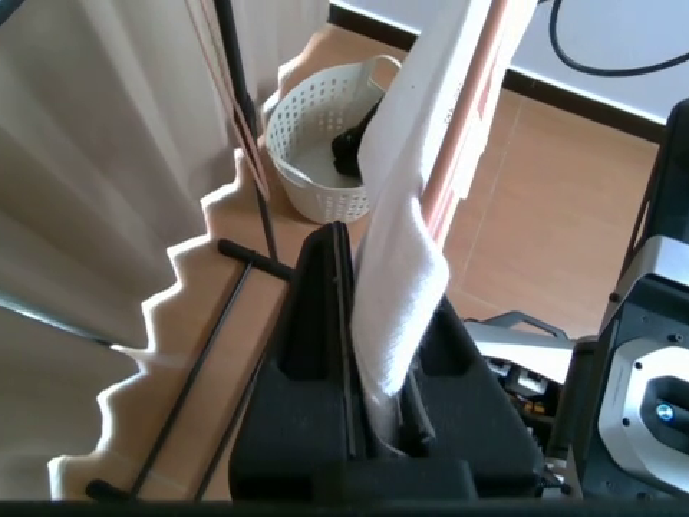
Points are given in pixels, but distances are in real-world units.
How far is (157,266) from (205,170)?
1.020 feet

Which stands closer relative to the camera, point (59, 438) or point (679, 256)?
point (679, 256)

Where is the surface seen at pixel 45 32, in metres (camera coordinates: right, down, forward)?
(-0.426, -0.322, 0.639)

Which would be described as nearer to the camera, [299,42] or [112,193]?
[112,193]

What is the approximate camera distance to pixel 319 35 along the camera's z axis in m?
1.815

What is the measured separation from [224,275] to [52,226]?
0.657 metres

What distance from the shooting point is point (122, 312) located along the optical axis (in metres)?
1.177

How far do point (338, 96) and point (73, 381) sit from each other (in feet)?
3.555

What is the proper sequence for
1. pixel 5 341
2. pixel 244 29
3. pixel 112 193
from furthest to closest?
pixel 244 29 > pixel 112 193 > pixel 5 341

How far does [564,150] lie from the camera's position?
1.693 metres

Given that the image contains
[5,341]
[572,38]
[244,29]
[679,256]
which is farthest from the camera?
[572,38]

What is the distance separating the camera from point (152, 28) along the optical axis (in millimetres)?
855

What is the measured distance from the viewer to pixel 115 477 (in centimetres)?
124.4

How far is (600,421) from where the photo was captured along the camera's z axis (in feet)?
1.587

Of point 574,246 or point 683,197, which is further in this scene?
point 574,246

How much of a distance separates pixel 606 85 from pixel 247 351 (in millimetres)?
1494

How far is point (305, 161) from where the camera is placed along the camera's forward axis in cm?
159.1

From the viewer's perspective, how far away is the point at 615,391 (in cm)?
49.1

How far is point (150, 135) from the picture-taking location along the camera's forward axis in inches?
39.12

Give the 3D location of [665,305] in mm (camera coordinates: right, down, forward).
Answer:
(347, 51, 522)

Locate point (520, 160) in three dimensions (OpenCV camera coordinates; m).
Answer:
(0.614, -0.347, 1.675)

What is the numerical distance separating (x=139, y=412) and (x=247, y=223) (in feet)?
2.154

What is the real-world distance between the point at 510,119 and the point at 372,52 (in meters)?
0.575
